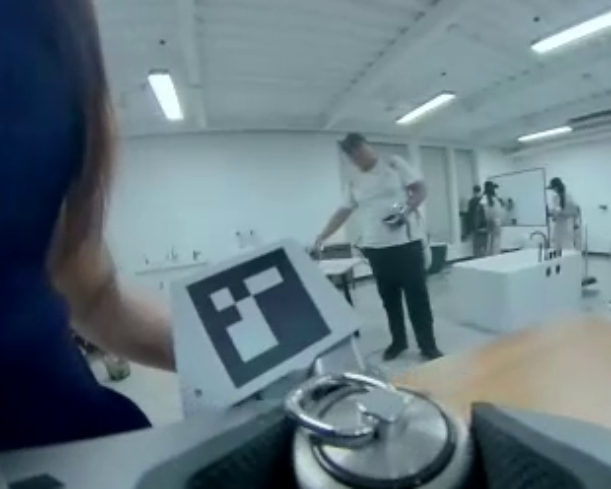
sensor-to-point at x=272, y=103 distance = 3.98m.
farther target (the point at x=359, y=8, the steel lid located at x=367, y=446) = The point at x=359, y=8.
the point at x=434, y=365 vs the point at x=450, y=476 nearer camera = The point at x=450, y=476.
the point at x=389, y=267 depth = 2.08m.
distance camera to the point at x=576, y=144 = 3.71m.
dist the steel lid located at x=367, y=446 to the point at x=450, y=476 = 0.02m.
